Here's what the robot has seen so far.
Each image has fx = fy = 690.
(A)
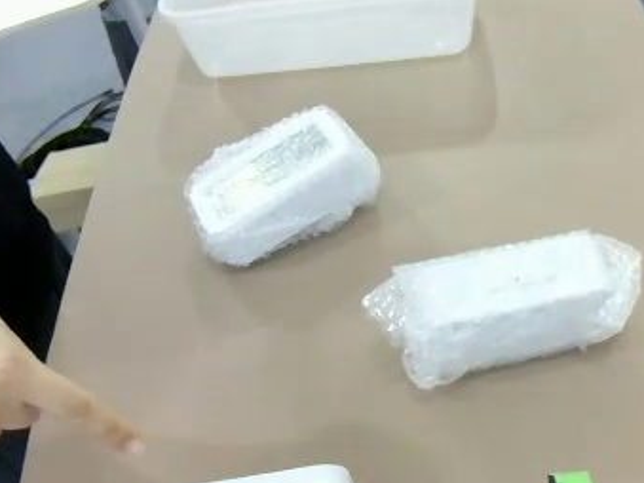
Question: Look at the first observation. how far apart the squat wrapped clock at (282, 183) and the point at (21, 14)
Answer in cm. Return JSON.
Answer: {"answer_cm": 68.4}

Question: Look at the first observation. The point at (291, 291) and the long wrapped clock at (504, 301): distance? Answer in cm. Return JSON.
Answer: {"answer_cm": 19.0}

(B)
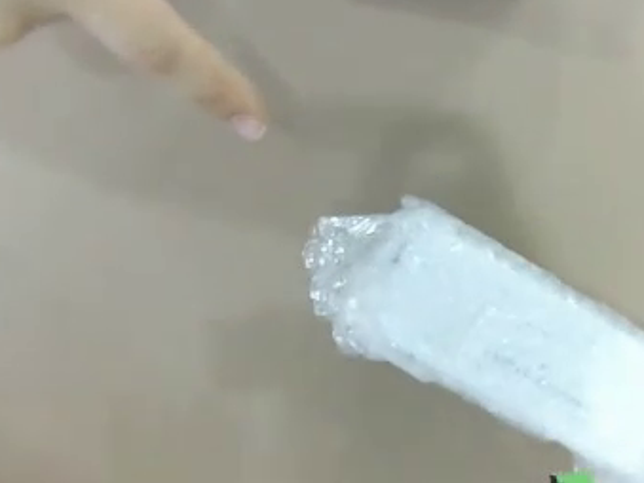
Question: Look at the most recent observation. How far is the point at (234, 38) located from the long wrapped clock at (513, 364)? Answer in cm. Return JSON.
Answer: {"answer_cm": 20.7}

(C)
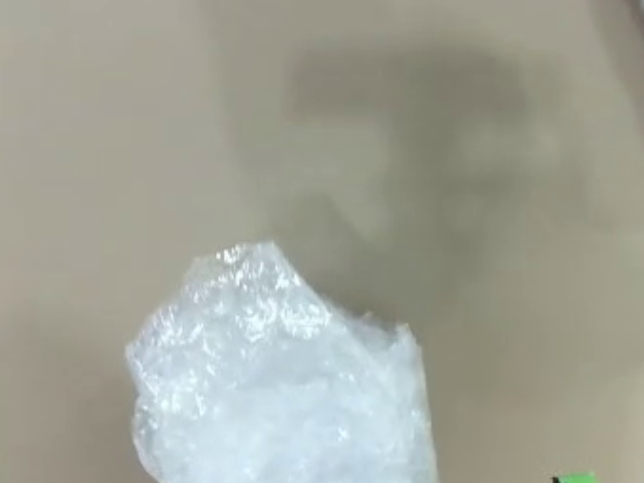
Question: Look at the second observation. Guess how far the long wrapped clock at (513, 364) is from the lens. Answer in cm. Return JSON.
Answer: {"answer_cm": 24.9}

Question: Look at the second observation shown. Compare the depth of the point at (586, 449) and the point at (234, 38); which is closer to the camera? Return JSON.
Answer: {"answer": "point at (586, 449)"}

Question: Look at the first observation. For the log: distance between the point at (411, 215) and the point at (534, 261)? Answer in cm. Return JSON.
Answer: {"answer_cm": 15.7}

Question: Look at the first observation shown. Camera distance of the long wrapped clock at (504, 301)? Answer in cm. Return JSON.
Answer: {"answer_cm": 42.6}

